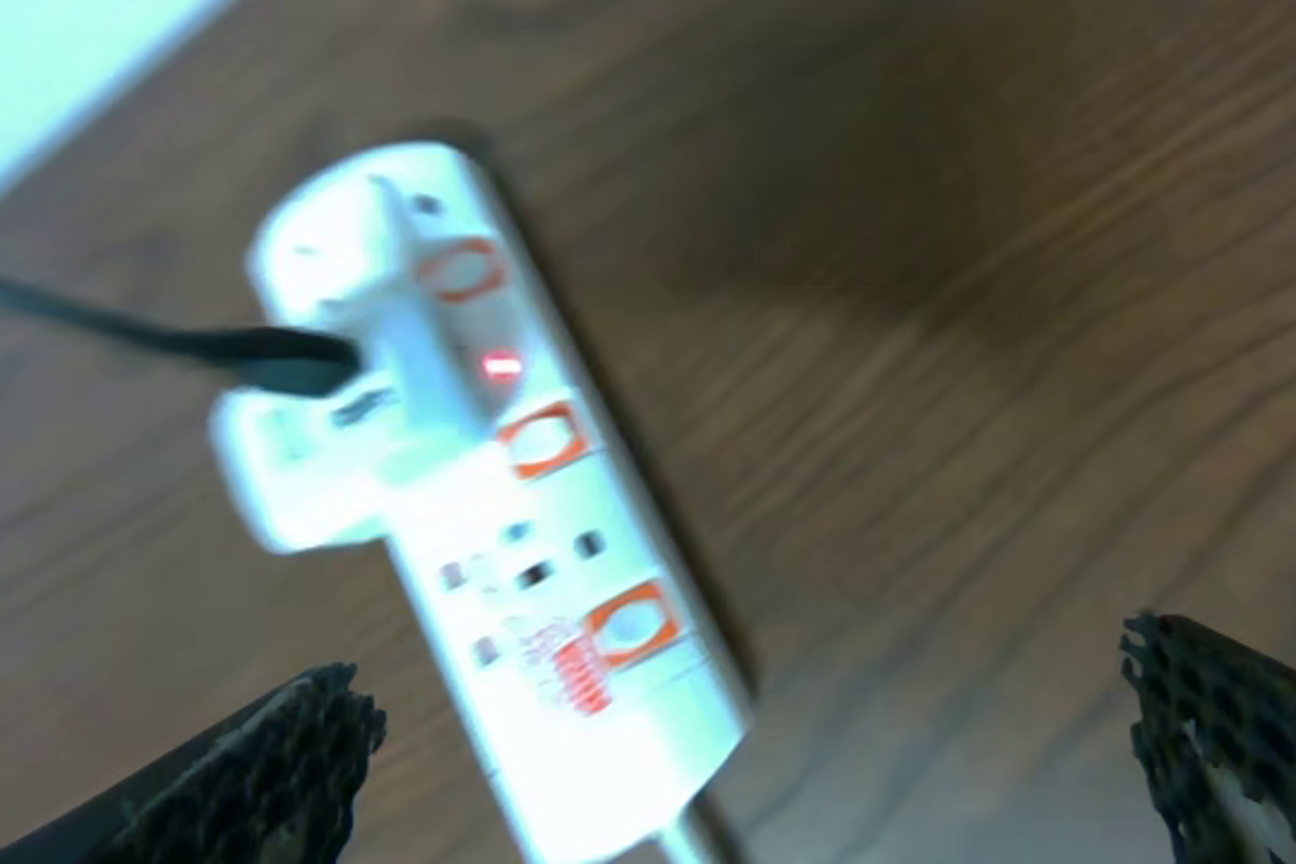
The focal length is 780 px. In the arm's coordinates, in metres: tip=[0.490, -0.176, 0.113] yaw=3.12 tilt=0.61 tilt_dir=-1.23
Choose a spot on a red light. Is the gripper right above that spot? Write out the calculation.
Red light: pixel (500, 361)
Going straight down, the gripper lands at: (826, 616)
Error right in the picture ≈ -0.085 m
Error up in the picture ≈ 0.068 m
Picture right, in the arm's axes = (cos(yaw), sin(yaw)) = (cos(3.12), sin(3.12)) = (-1.000, 0.022)
Picture up, in the arm's axes = (-sin(yaw), cos(yaw)) = (-0.022, -1.000)
Move = error right × picture right + error up × picture up = -0.085 × (-1.000, 0.022) + 0.068 × (-0.022, -1.000) = (0.084, -0.070) m
Target = tip + move = (0.490, -0.176) + (0.084, -0.070) = (0.574, -0.246) m
Length of the move = √(0.084² + (-0.070)²) = 0.109 m
Lined up (within 0.02 m)? 0.109 ≥ 0.02, so no
